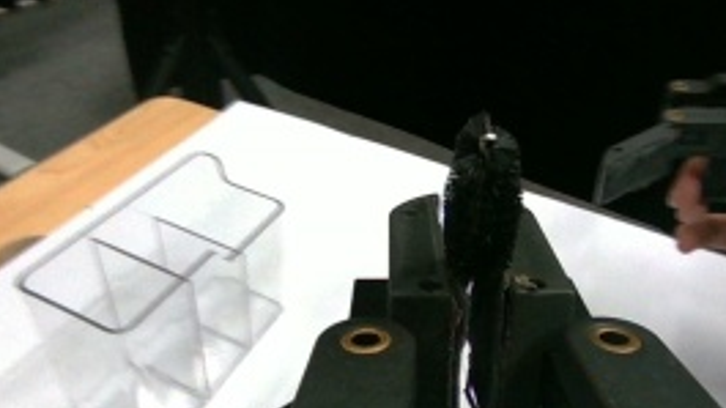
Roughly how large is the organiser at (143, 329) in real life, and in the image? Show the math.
True size ≈ 13.1 cm
Edge pixels: (58, 377), (278, 222)
Size in the image = √((278 - 58)² + (377 - 222)²) = 269 px
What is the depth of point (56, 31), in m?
2.073
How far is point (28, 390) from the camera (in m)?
0.330
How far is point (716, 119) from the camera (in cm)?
24.8
